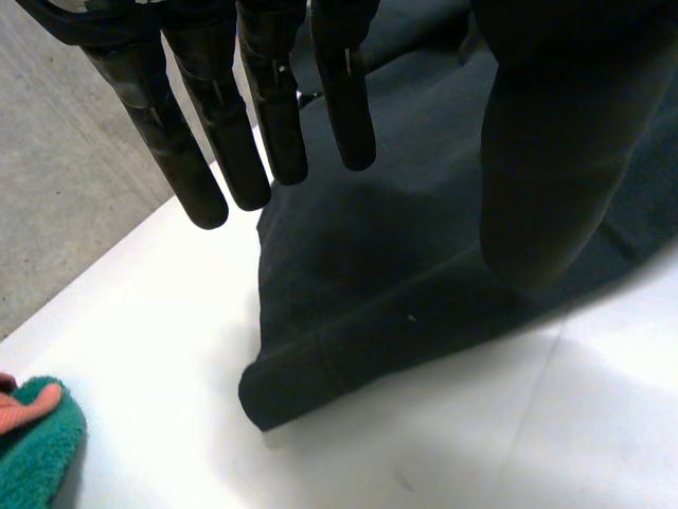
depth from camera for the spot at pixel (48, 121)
48.0 centimeters

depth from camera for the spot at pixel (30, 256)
47.7 centimeters

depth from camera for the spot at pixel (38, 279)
48.4 centimeters

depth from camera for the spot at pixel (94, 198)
51.8 centimeters

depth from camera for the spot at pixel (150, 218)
53.7 centimeters

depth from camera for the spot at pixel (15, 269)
46.9 centimeters

